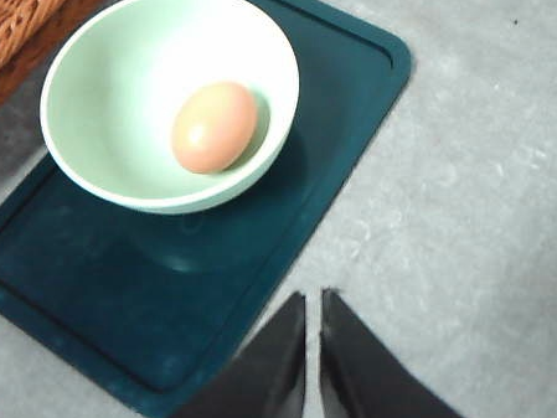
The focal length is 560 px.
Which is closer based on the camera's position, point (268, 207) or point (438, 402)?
point (438, 402)

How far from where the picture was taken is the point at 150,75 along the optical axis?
344mm

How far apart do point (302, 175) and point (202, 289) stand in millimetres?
87

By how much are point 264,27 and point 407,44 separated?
0.113 meters

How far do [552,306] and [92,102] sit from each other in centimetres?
27.8

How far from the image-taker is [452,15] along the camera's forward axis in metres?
0.372

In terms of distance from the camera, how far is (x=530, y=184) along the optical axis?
0.323m

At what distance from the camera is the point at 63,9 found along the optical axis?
0.360 meters

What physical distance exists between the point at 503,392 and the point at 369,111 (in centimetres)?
17.5

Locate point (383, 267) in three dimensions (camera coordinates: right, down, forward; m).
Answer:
(0.059, 0.033, 0.313)

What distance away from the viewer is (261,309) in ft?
1.011

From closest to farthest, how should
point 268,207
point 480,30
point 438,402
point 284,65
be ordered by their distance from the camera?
point 438,402 < point 284,65 < point 268,207 < point 480,30

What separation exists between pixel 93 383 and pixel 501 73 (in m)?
0.302

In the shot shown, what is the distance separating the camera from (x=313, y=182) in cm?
33.3

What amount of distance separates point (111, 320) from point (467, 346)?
19.0 centimetres

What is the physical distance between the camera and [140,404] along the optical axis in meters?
0.291

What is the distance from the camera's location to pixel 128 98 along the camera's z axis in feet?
1.122

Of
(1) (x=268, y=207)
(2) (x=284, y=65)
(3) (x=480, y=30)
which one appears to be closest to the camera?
(2) (x=284, y=65)

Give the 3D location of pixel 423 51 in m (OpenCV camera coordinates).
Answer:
(0.096, -0.105, 0.363)

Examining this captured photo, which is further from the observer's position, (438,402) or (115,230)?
(115,230)

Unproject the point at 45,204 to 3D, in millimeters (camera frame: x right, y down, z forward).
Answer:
(-137, -3, 342)

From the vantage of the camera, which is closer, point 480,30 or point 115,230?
point 115,230

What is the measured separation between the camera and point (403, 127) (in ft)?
1.128
